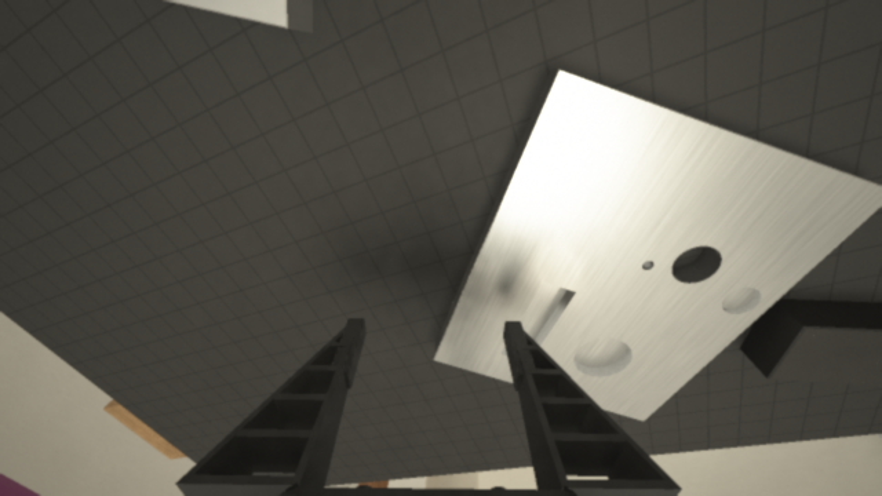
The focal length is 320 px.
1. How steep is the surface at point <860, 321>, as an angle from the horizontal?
Approximately 89 degrees.
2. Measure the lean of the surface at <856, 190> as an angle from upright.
Approximately 90 degrees.
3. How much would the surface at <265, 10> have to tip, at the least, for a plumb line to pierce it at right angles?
Approximately 0 degrees.
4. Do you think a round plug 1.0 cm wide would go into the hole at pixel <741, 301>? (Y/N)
Y.
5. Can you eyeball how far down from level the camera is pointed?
Approximately 60 degrees.
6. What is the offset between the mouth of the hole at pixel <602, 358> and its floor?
Approximately 0.7 cm.
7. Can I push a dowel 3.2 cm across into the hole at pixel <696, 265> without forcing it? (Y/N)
N.
